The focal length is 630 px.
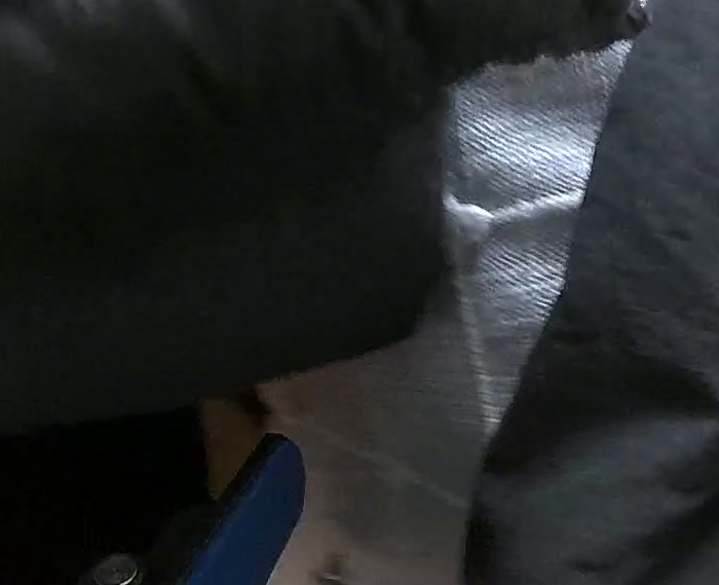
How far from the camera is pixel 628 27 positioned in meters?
0.066

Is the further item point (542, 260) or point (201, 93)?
point (542, 260)

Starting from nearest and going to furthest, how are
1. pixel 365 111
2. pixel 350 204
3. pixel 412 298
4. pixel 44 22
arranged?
pixel 44 22
pixel 365 111
pixel 350 204
pixel 412 298

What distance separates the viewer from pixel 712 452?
90 mm

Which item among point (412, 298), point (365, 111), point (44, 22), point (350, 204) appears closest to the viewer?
point (44, 22)

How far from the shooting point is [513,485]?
100 mm

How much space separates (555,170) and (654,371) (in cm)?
4.6

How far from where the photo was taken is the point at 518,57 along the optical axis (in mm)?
65

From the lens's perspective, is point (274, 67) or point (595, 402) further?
point (595, 402)

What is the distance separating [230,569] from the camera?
3.55 inches

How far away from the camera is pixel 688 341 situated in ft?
0.297

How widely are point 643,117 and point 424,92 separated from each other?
54 mm

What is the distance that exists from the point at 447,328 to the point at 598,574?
59mm

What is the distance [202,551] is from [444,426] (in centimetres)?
6.6

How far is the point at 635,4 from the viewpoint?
64 mm

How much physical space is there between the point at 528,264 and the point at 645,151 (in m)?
0.034

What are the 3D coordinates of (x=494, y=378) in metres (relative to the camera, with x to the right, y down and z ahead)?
(0.027, 0.018, 0.128)

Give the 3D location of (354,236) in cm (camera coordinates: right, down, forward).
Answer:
(-0.1, -0.8, 9.5)

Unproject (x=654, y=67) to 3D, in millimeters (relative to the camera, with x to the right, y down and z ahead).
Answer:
(51, -41, 100)

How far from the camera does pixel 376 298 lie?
0.106m

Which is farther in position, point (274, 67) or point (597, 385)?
point (597, 385)

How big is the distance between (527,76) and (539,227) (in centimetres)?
3.0

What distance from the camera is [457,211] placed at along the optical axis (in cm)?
12.5
